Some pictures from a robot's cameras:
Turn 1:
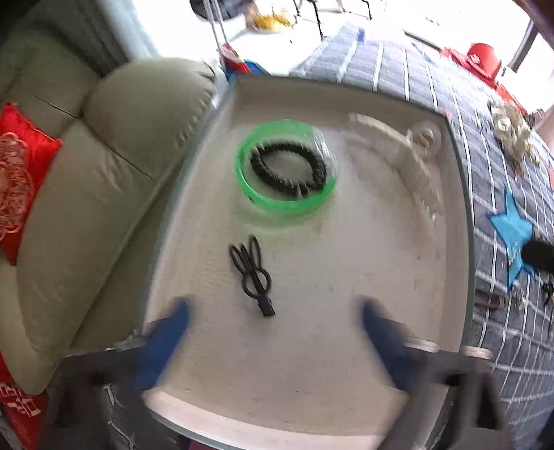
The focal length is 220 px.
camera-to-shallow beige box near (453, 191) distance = 14 cm
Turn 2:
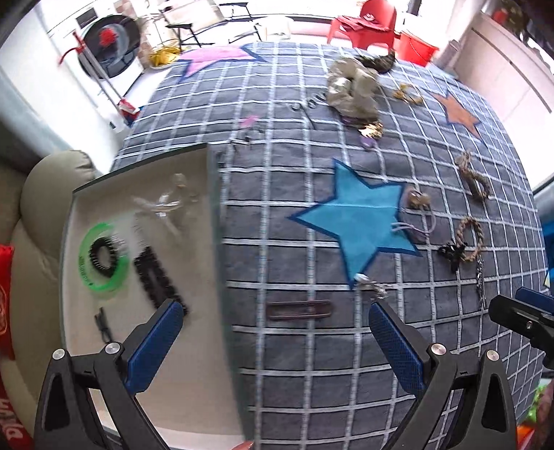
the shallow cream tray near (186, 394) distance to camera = 15 cm
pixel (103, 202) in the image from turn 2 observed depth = 22 cm
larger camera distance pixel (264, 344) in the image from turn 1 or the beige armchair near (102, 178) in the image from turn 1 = the beige armchair near (102, 178) in the image from turn 1
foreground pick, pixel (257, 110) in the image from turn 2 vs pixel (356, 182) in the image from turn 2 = pixel (356, 182) in the image from turn 2
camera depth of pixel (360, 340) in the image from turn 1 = 13 cm
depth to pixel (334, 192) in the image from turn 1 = 16 cm
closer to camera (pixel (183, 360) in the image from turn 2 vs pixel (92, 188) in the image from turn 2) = pixel (183, 360) in the image from turn 2
